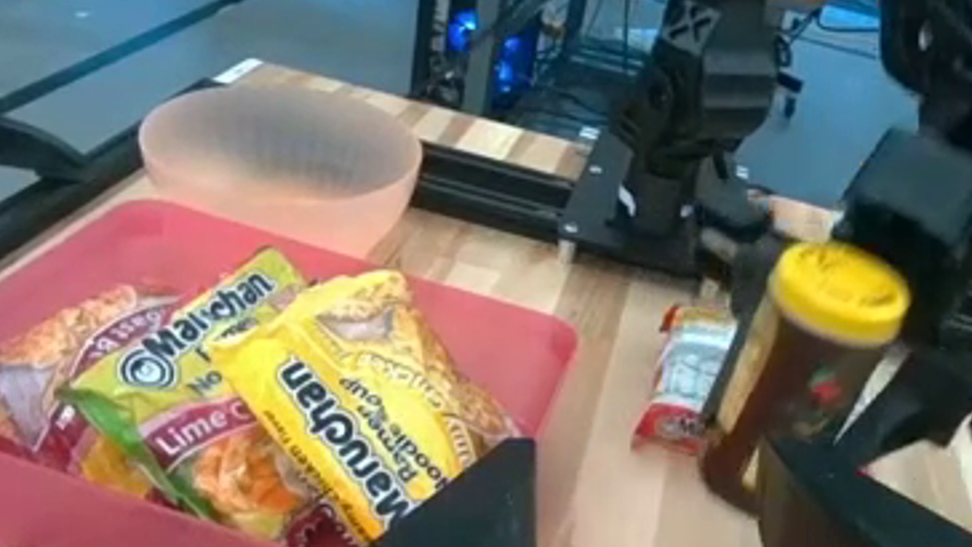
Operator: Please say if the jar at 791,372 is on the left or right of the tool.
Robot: right
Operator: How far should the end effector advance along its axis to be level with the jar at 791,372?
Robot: ~0.195m
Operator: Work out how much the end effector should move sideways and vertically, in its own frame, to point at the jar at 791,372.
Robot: right: 0.065m / down: 0.068m
